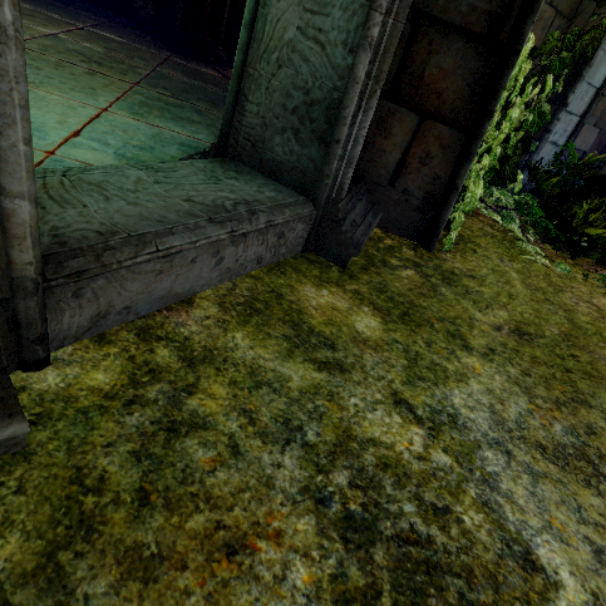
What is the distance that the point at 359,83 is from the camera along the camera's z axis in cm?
207

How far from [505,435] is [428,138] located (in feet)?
6.84

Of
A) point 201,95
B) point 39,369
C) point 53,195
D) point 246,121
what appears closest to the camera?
point 39,369

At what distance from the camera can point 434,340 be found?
7.34 ft

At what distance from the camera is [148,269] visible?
59.0 inches

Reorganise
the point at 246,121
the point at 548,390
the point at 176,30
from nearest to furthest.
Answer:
the point at 548,390 → the point at 246,121 → the point at 176,30

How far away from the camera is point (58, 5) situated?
20.3 ft

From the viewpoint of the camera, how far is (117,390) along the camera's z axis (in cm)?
130

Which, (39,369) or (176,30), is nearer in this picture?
(39,369)

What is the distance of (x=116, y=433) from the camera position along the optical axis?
1.18 meters

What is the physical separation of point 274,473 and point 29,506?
660 millimetres

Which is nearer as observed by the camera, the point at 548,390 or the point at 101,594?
the point at 101,594

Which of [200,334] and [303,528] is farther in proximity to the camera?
[200,334]

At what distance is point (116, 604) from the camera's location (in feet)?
2.83

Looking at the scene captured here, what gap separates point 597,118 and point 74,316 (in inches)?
346

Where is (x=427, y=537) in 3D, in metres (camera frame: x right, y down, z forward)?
(0.39, 0.74, 1.25)

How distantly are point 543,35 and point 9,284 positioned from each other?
21.3ft

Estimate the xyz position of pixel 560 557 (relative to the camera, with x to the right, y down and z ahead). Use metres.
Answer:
(0.86, 0.86, 1.34)

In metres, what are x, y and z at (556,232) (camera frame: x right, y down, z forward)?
(2.34, -0.64, 3.81)

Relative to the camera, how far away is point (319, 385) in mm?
1656

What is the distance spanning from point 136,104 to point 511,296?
352 centimetres

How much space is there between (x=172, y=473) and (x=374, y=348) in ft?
3.82

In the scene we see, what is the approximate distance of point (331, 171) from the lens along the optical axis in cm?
230
